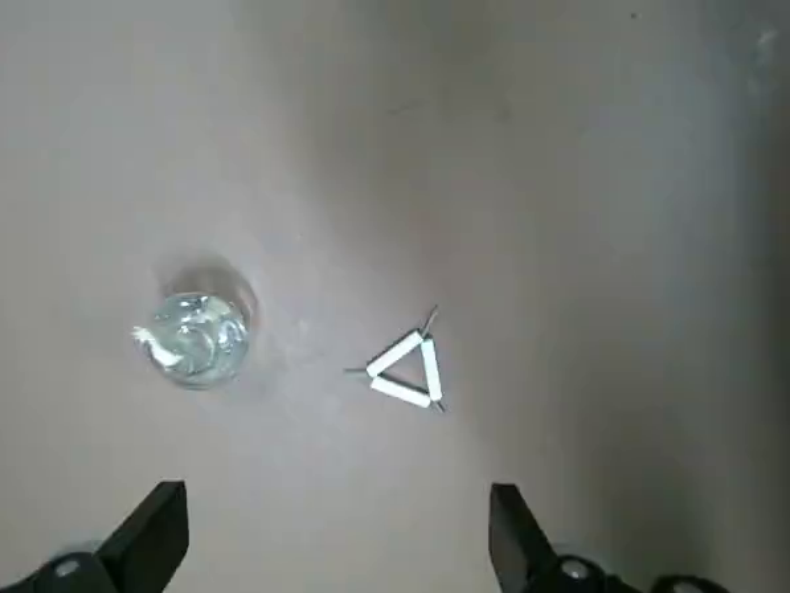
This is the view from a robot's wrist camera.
Q1. Compute the displacement from the fingertips to the lamp at column 195, row 339 in the end-effector frame. Measure in cm.
A1. 12.3 left; 1.2 up; 22.2 forward

